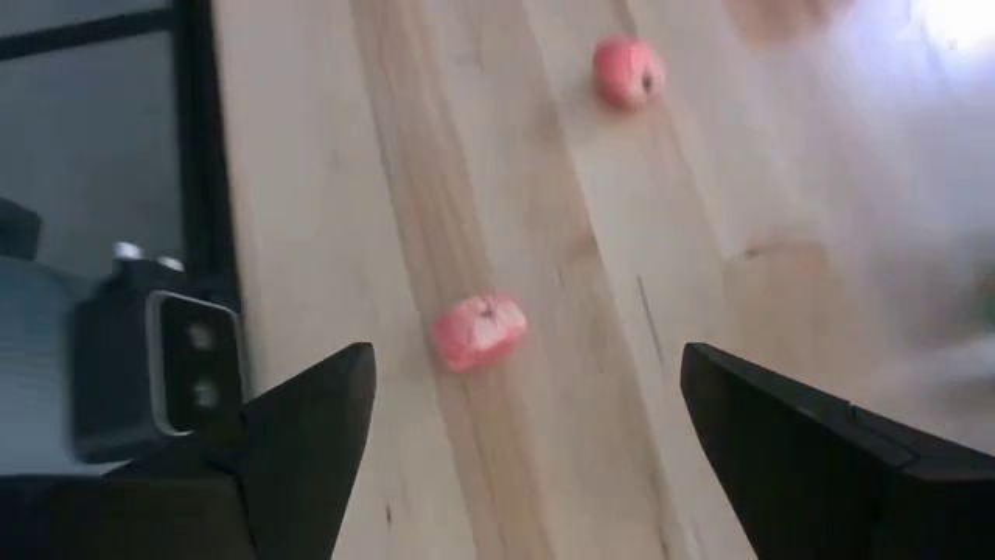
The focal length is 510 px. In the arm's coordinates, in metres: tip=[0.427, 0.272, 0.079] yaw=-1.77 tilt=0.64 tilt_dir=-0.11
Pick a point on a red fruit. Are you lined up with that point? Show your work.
Red fruit: pixel (478, 332)
Where the gripper would land, going straight down: (538, 390)
Error right in the image ≈ -0.020 m
Error up in the image ≈ 0.018 m
Image right, in the arm's axes = (cos(yaw), sin(yaw)) = (cos(-1.77), sin(-1.77)) = (-0.198, -0.980)
Image up, in the arm's axes = (-sin(yaw), cos(yaw)) = (0.980, -0.198)
Move = error right × image right + error up × image up = -0.020 × (-0.198, -0.980) + 0.018 × (0.980, -0.198) = (0.022, 0.016) m
Goal = tip + move = (0.427, 0.272) + (0.022, 0.016) = (0.449, 0.288) m
Distance to move = √(0.022² + 0.016²) = 0.027 m
Lined up (within 0.02 m)? 0.027 ≥ 0.02, so no
